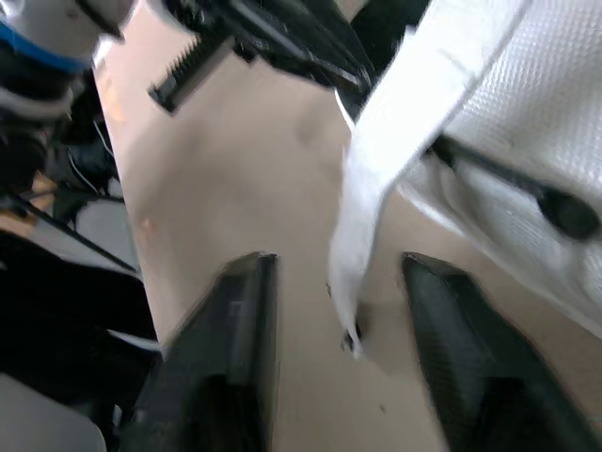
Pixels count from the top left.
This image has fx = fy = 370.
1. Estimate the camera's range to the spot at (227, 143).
24.4 centimeters
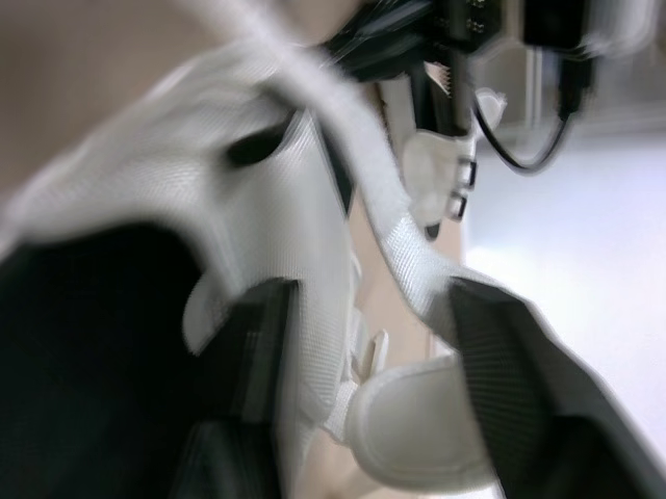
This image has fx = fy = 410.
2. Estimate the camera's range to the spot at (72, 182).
8.6 centimeters
